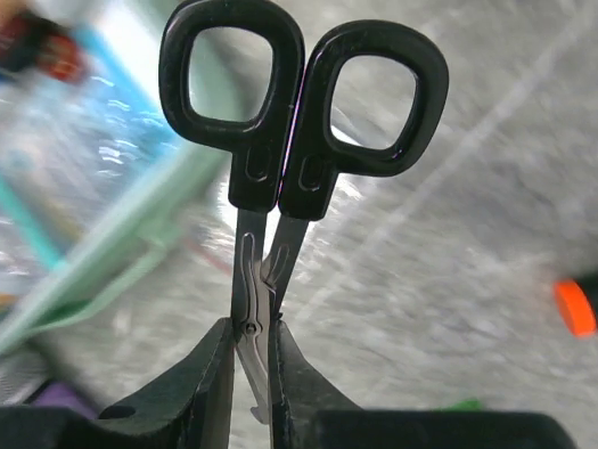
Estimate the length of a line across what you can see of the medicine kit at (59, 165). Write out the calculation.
Actual size: about 17.4 cm
Opposite edges: (59, 26), (59, 325)
Size in the image = 325 - 26 = 299 px
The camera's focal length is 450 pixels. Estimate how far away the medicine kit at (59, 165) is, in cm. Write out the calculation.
Distance = focal length * actual size / size in the image = 450 * 17.4 / 299 = 26.2 cm
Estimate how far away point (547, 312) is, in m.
0.279
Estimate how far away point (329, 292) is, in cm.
30.1
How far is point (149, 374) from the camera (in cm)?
35.3
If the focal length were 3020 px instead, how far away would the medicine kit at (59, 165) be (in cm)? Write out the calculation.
Distance = focal length * actual size / size in the image = 3020 * 17.4 / 299 = 175.7 cm
